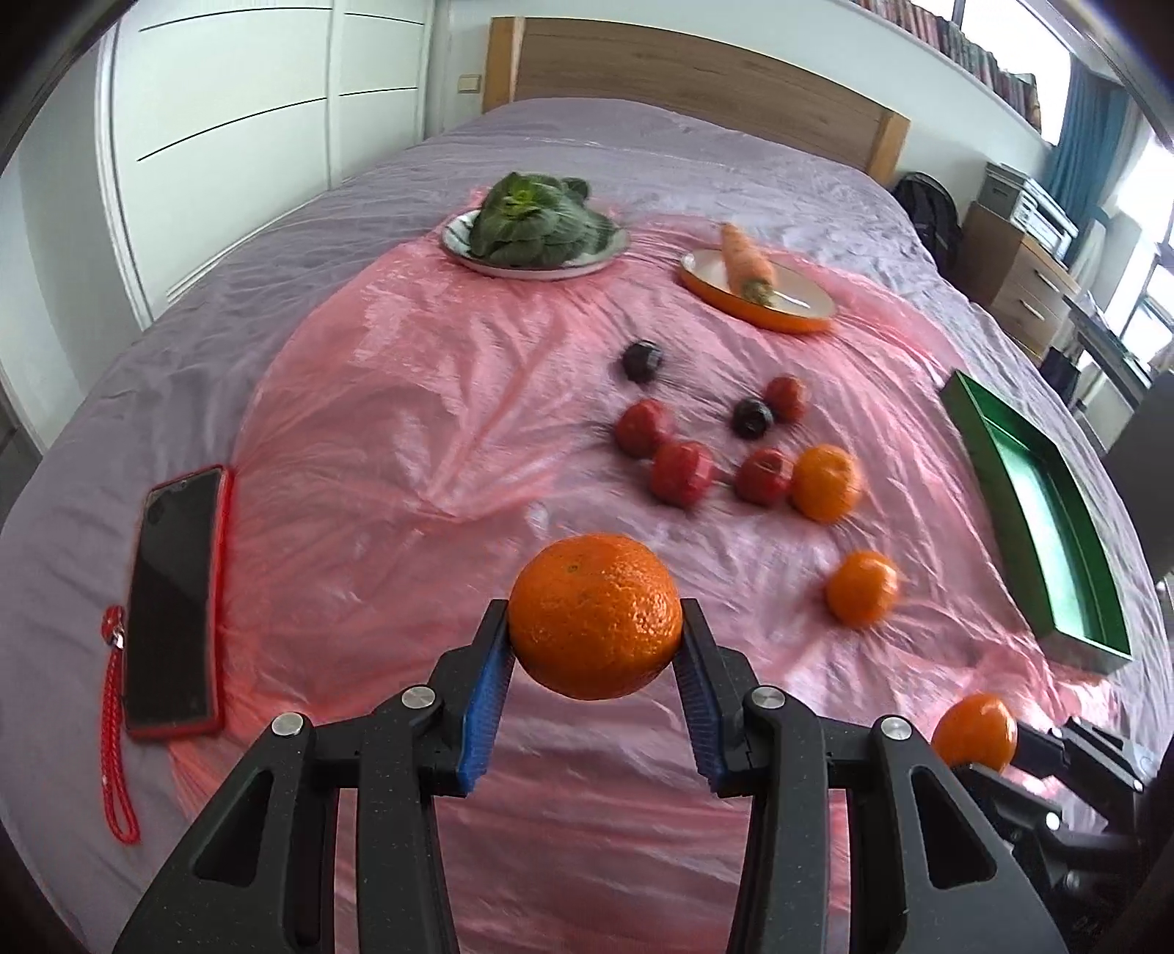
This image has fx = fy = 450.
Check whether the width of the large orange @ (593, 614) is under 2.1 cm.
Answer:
No.
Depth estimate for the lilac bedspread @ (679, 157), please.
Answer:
About 88.1 cm.
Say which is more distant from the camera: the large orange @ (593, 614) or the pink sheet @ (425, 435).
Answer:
The pink sheet.
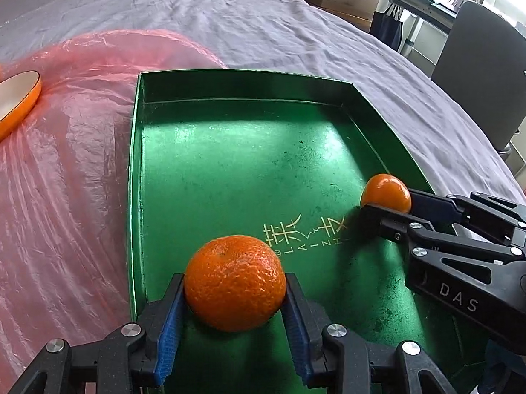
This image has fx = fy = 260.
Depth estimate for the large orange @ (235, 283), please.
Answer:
About 9.3 cm.
